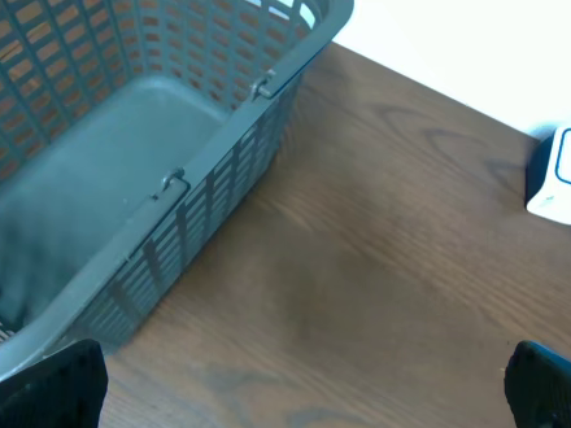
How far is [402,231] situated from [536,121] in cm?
31.7

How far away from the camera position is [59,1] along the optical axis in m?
0.43

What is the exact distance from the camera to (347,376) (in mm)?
482

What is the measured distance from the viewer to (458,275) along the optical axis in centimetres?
55.7

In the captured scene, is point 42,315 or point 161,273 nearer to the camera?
point 42,315

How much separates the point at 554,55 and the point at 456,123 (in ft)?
0.54

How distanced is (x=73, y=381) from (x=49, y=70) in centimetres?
47.7

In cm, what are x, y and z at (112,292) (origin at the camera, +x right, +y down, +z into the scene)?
(-11.5, 5.2, 28.6)

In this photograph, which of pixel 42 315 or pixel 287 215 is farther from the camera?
pixel 287 215

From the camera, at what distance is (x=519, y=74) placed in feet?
2.03

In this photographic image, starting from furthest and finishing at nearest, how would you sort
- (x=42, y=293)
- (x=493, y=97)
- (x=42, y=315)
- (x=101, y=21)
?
(x=493, y=97) > (x=101, y=21) > (x=42, y=293) > (x=42, y=315)

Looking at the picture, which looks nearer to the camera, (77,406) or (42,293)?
(77,406)

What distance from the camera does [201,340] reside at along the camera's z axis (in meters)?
0.48

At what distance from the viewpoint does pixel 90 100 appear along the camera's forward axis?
54.4 cm

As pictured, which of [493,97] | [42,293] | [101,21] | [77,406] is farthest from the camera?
[493,97]

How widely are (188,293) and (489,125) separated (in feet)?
1.80

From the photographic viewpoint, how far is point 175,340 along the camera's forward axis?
0.47m

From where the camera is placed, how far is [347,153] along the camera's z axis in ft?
2.04

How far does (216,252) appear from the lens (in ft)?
1.73

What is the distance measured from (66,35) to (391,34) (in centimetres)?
46.5

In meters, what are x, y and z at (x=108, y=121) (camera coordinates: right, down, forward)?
(-0.231, -0.121, 0.560)

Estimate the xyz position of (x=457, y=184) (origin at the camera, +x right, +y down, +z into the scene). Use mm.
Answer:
(260, -44, 625)

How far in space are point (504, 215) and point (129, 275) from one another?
0.54 meters
